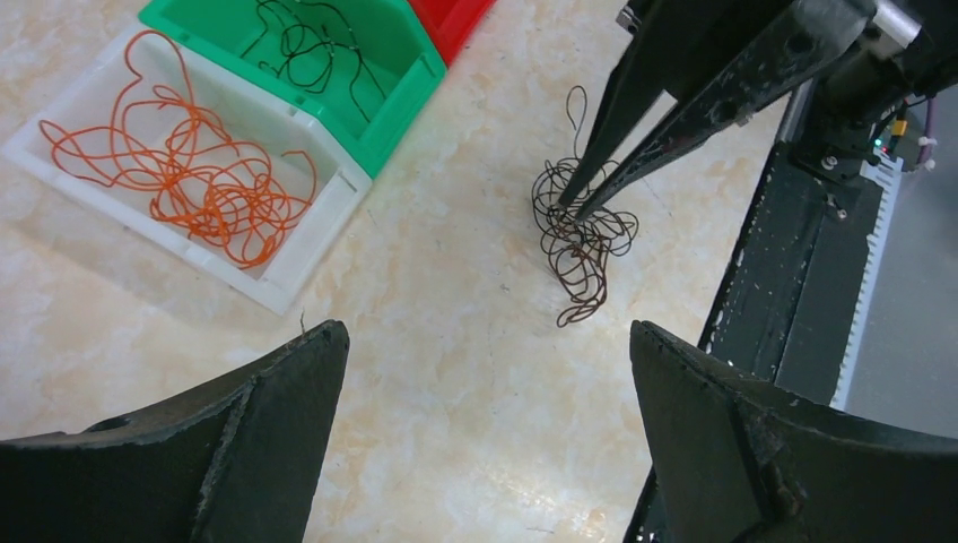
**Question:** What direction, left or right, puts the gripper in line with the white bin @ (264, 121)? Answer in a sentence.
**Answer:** For alignment with the white bin @ (264, 121), the direction of travel is left.

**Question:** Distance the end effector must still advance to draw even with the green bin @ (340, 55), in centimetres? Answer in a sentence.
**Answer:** Along the tool axis, the green bin @ (340, 55) sits beyond the tool tip by 33.6 cm.

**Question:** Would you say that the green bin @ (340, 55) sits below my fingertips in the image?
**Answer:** No.

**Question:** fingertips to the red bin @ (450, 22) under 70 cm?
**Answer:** Yes.

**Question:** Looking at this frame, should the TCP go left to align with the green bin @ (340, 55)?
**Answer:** Yes.

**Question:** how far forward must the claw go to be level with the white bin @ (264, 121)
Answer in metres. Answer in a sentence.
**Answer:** Along the tool axis, the white bin @ (264, 121) sits beyond the tool tip by 0.219 m.

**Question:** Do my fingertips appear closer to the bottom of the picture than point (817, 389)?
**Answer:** No.

